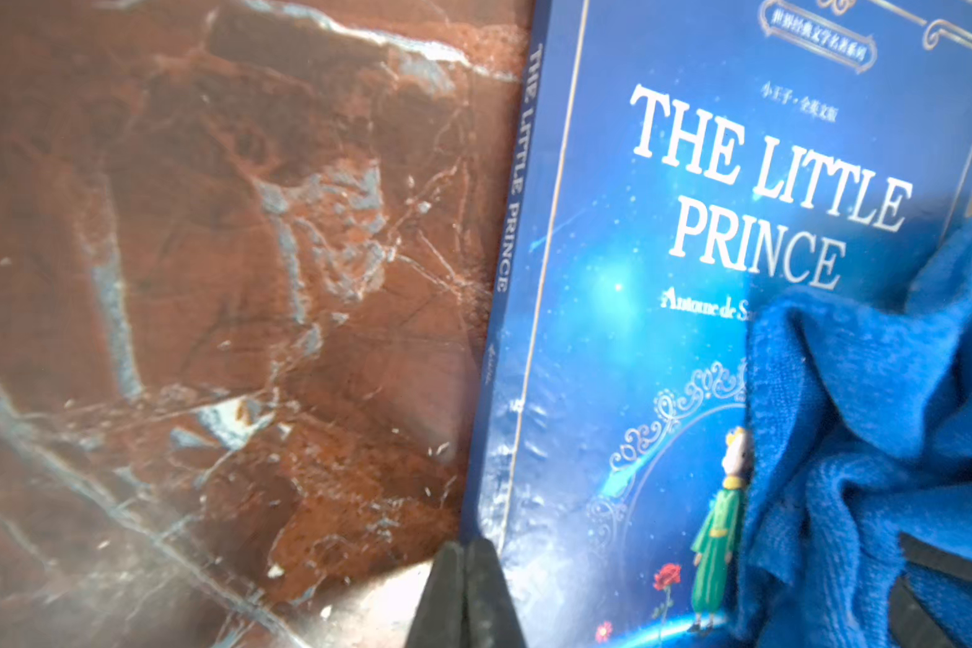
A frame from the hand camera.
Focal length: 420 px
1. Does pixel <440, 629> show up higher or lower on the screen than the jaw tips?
lower
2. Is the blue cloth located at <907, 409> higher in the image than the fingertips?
yes
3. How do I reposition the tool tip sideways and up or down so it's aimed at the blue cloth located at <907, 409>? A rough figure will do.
5 inches right, then 1 inch up
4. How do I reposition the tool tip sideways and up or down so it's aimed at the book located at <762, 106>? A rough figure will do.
3 inches right, then 3 inches up
